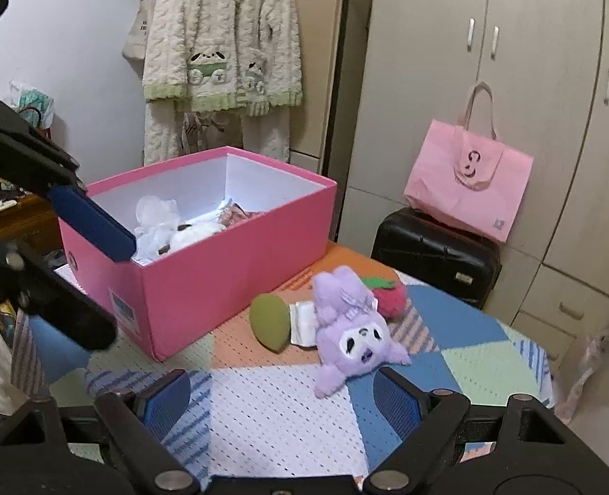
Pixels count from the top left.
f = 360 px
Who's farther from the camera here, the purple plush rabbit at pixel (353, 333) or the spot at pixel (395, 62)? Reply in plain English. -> Comparing the purple plush rabbit at pixel (353, 333) with the spot at pixel (395, 62), the object at greater depth is the spot at pixel (395, 62).
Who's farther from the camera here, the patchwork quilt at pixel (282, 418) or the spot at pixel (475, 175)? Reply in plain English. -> Comparing the patchwork quilt at pixel (282, 418) with the spot at pixel (475, 175), the object at greater depth is the spot at pixel (475, 175).
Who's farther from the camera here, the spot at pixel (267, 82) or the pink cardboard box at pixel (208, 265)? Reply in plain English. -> Comparing the spot at pixel (267, 82) with the pink cardboard box at pixel (208, 265), the object at greater depth is the spot at pixel (267, 82).
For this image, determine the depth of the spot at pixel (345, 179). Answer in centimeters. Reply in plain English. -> The distance from the camera to the spot at pixel (345, 179) is 137.6 cm.
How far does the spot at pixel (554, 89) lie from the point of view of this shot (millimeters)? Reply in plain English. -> In this image, the depth of the spot at pixel (554, 89) is roughly 780 mm.
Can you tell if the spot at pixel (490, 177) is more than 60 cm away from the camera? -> Yes
